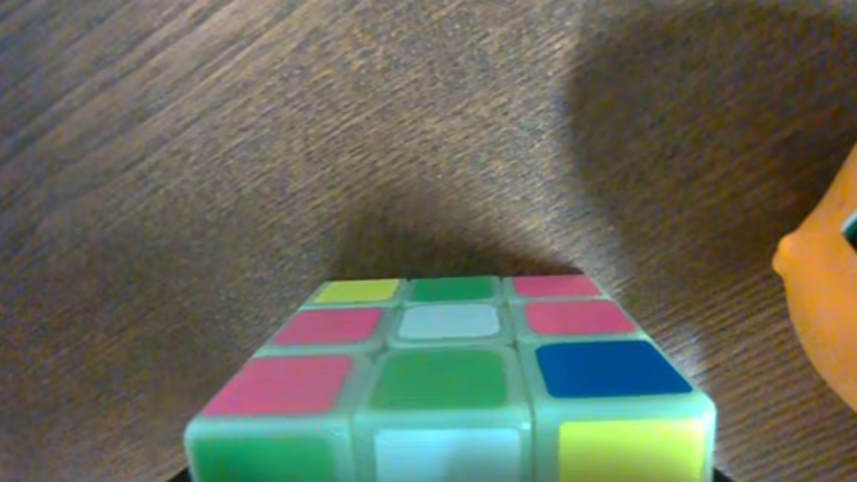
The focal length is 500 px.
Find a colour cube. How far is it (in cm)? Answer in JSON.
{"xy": [467, 406], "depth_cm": 5.4}
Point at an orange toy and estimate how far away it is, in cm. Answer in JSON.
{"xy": [856, 261], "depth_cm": 7.0}
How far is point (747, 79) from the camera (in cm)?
9.5
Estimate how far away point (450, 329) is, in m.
0.077
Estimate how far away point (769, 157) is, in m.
0.098
